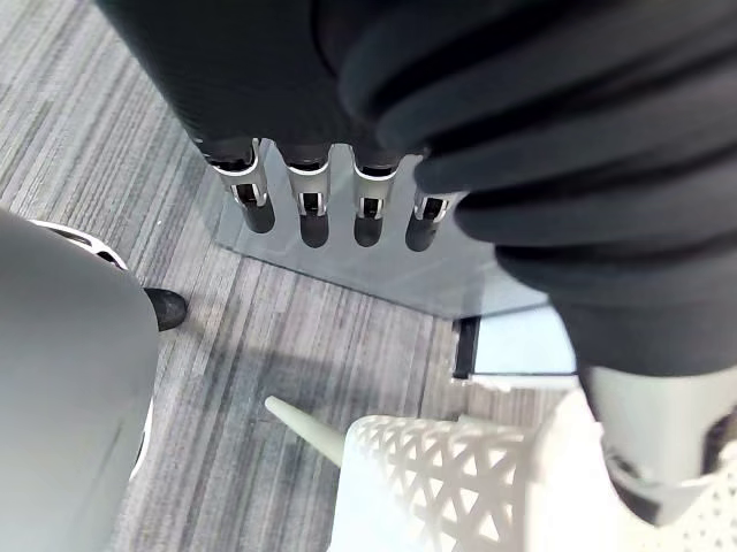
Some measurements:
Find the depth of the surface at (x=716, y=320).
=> around 0.067 meters
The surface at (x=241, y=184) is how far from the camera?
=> around 0.139 meters
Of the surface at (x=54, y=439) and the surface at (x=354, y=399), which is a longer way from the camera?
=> the surface at (x=354, y=399)
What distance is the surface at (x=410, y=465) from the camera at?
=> around 0.198 meters
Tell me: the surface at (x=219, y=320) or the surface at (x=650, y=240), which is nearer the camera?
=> the surface at (x=650, y=240)
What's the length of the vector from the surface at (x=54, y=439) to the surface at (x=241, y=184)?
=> around 0.121 meters
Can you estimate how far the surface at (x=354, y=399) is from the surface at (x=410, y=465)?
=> around 0.461 meters
